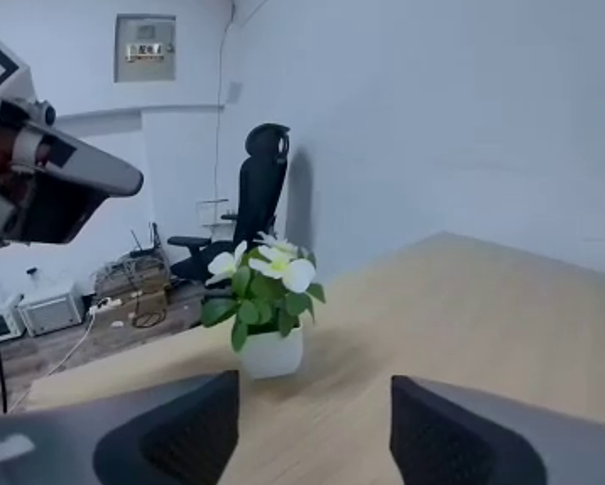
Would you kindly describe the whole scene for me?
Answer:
A potted plant with pale flowers stands on a light wooden table, with the dark jaws of a gripper in the foreground. Behind the table there is an office chair against a pale wall, with cables and boxy items on the floor to the left. Part of another piece of robotic equipment shows at the left edge.
Determine whether the potted plant at (267, 303) or point (149, 134) is closer to the camera.
Answer:
potted plant at (267, 303)
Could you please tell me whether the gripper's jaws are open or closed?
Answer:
The gripper's jaws are open, with a gap between them.
How far from point (151, 296) is the potted plant at (267, 303) in metres?
Answer:
1.79
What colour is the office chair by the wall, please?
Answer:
Black.
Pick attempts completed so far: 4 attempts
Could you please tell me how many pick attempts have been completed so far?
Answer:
So far, 4 attempts have been completed.
Could you estimate how far point (151, 298) is from the camera in metres?
Answer:
1.63
